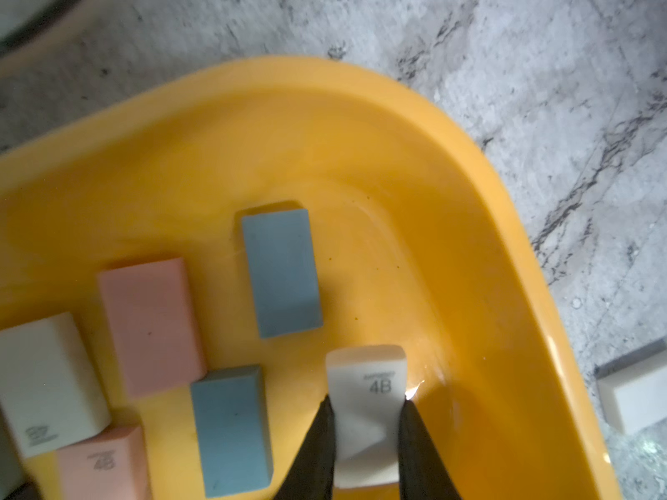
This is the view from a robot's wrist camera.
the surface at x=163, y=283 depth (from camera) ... 103 mm
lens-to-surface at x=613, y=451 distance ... 123 mm
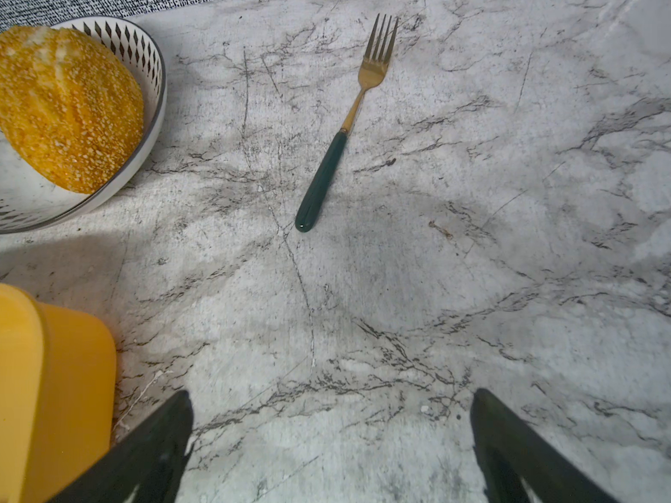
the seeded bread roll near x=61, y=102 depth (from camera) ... 200 mm
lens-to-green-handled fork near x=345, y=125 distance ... 240 mm
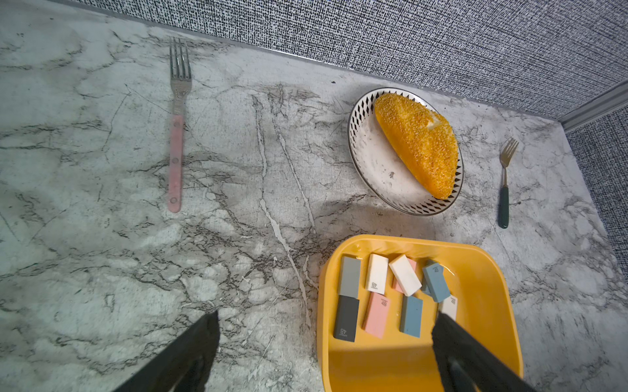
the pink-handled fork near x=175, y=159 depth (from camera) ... 253 mm
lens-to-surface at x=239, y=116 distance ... 299 mm
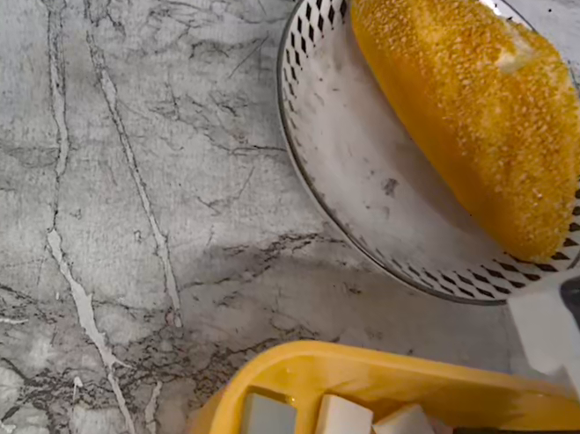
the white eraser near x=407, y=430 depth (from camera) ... 314 mm
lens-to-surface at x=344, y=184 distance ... 360 mm
